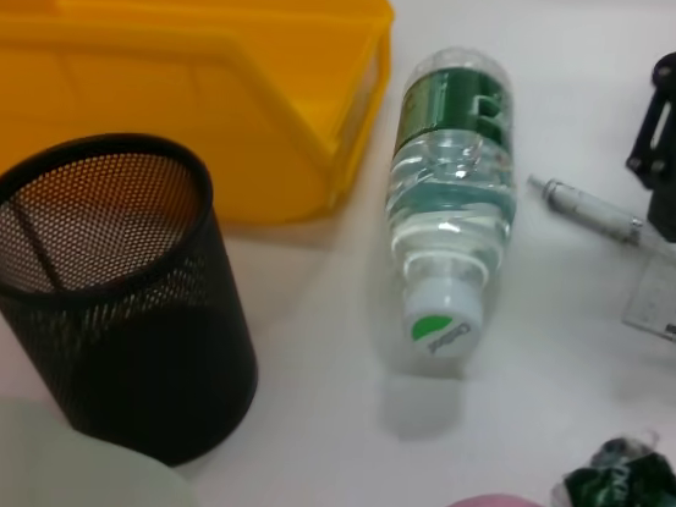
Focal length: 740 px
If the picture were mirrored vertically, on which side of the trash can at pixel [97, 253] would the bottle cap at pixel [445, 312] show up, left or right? right
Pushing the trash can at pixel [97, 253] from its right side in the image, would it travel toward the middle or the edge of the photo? the edge
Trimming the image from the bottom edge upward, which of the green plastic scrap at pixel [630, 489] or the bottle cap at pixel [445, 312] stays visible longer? the bottle cap
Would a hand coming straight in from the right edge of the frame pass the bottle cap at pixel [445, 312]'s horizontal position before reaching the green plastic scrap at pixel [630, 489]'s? no
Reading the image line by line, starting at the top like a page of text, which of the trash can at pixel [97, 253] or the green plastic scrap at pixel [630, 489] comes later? the green plastic scrap
